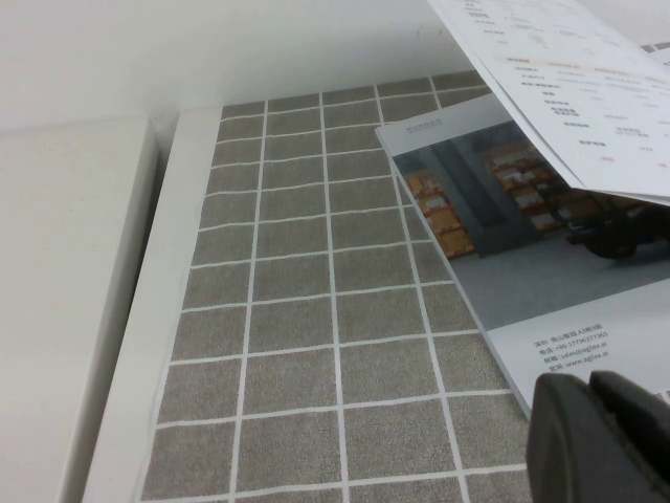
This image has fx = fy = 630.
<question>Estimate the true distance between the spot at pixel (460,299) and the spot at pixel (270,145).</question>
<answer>0.224 m.</answer>
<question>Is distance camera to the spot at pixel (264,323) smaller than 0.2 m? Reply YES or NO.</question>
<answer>NO.</answer>
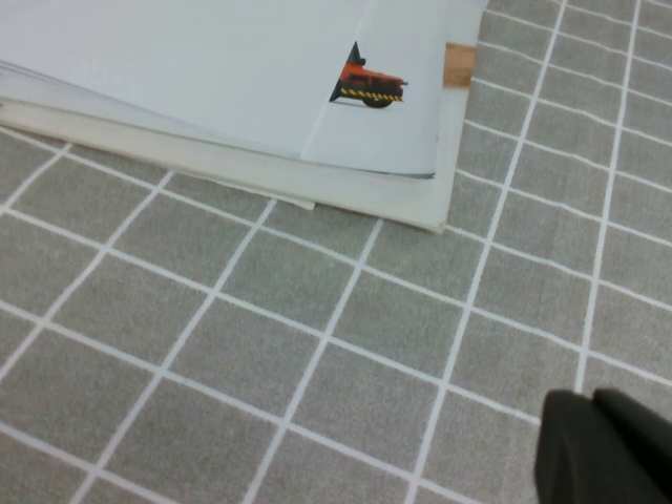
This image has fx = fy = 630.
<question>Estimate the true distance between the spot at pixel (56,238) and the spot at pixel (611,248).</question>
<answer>0.243 m.</answer>
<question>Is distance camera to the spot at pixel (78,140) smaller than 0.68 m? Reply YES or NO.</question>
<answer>YES.</answer>
